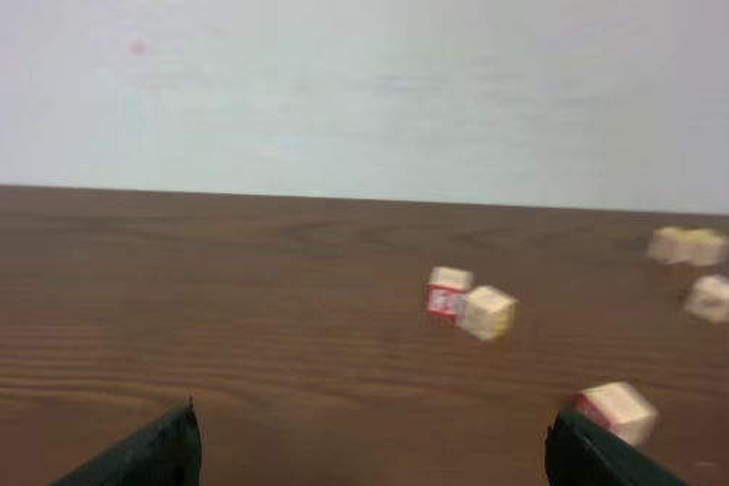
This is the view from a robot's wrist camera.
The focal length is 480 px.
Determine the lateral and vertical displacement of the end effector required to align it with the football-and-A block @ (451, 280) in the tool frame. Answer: 66 mm right and 119 mm down
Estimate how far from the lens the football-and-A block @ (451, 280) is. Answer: about 407 mm
